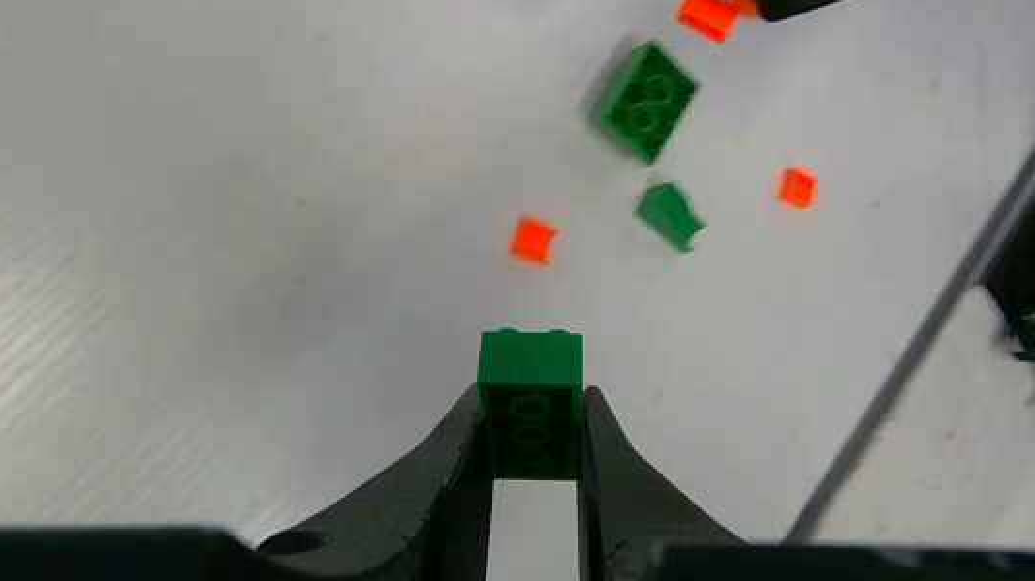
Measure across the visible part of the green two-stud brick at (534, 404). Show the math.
Physical span: about 1.6 cm
Edges: (481, 404), (580, 404)
Span in the image = 580 - 481 = 99 px
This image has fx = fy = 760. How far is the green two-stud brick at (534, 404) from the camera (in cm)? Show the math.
Distance from the camera = focal length * physical span / span in the image = 760 * 1.6 / 99 = 12.3 cm
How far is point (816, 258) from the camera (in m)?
0.41
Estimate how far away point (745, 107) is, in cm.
38.5
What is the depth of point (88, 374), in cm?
24.9
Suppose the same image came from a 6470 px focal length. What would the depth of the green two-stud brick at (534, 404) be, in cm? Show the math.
Distance from the camera = focal length * physical span / span in the image = 6470 * 1.6 / 99 = 104.6 cm
